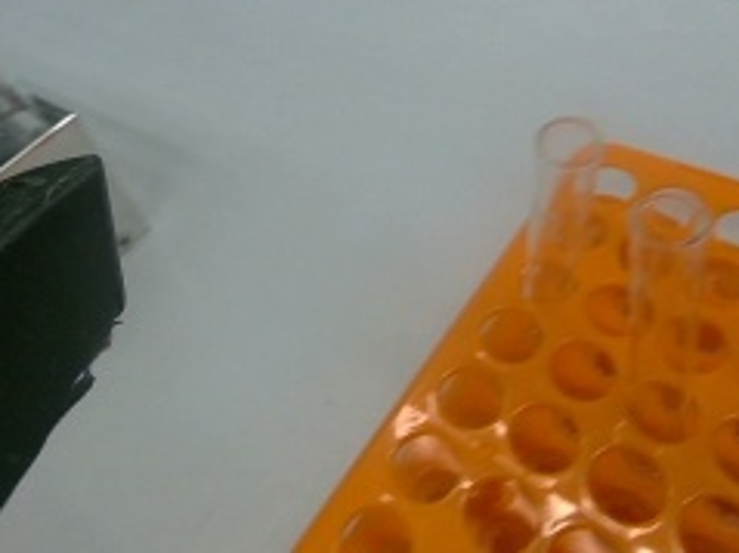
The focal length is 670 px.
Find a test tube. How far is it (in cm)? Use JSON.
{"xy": [567, 140], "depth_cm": 15.4}
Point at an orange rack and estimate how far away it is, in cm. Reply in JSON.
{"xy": [536, 452], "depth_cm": 17.2}
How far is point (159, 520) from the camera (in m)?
0.224
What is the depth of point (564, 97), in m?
0.333
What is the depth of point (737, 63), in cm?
32.9
